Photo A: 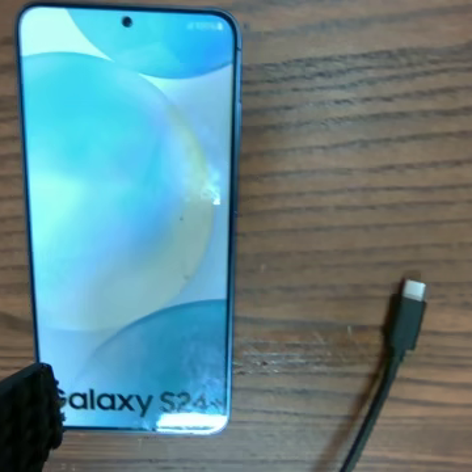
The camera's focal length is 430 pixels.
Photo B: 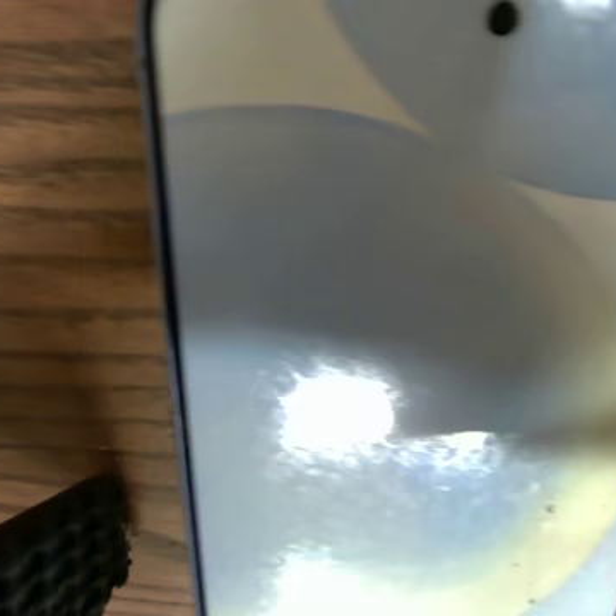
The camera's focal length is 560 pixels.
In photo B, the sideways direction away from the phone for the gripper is left.
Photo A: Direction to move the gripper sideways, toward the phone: left.
